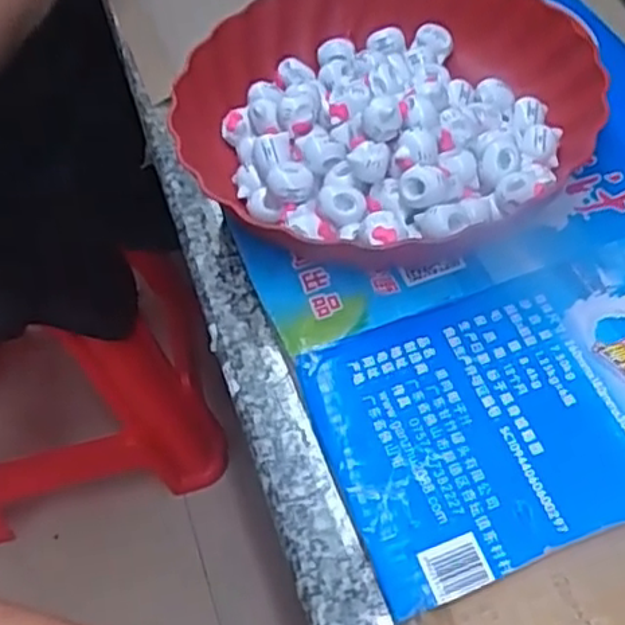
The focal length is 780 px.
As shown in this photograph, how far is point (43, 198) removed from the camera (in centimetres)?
77.8

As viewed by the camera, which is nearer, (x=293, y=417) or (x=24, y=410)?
(x=293, y=417)

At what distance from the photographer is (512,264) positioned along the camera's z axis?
0.42 m

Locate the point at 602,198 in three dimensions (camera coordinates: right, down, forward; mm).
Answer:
(169, -66, 442)

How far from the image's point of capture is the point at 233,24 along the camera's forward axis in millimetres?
508

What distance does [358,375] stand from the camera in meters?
0.39

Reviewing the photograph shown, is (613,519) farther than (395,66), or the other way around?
(395,66)

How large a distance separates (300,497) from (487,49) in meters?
0.33

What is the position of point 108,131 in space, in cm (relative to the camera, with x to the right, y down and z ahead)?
(-17.3, -15.4, 70.0)

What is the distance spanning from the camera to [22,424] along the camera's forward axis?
1.48m

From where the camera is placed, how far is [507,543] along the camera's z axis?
326mm

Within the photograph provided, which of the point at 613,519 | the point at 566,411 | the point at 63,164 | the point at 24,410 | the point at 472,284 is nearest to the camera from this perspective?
the point at 613,519

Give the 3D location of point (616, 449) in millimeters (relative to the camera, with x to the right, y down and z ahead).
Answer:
(140, 64, 346)

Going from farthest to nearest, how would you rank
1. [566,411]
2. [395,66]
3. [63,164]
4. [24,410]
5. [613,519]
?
[24,410]
[63,164]
[395,66]
[566,411]
[613,519]

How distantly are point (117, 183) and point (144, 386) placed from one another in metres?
0.45

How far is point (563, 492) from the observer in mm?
336

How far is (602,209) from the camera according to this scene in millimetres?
439

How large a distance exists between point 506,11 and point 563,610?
1.236 feet

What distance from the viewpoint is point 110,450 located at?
1123 mm

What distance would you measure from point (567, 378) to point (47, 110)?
479 millimetres

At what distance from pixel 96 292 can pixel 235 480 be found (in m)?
0.61

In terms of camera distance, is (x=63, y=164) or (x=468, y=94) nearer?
(x=468, y=94)
